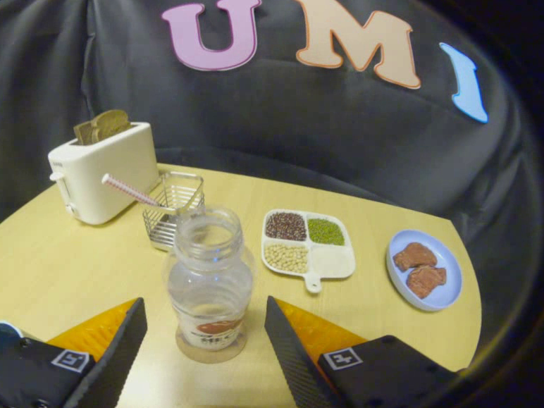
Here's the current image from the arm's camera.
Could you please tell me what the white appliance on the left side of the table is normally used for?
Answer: It is a toaster, which is normally used for toasting slices of bread.
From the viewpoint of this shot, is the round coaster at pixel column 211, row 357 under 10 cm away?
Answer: No.
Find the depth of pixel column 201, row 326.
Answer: Roughly 13.9 cm.
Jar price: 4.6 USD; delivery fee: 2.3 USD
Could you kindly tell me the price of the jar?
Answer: 4.6 USD
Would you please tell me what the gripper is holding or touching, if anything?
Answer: The gripper does not appear to be holding anything; its fingers are open, with a clear jar standing beyond them.
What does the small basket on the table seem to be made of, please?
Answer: Metal wire
